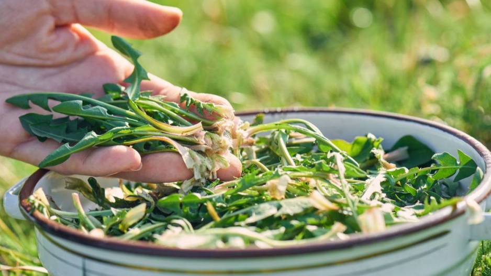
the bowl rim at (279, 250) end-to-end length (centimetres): 23.4
